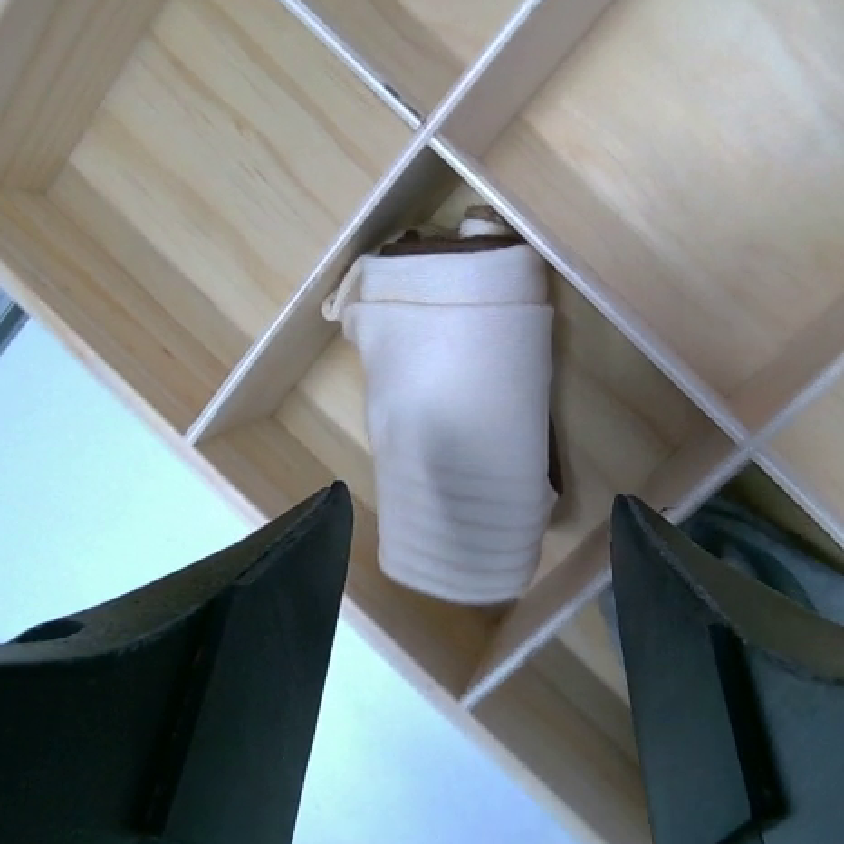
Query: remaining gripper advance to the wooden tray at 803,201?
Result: Approximately 9.5 centimeters.
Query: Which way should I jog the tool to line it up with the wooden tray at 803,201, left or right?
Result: Right.
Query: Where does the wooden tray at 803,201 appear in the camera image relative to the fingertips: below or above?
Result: Above.
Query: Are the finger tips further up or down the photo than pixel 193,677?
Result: Up.
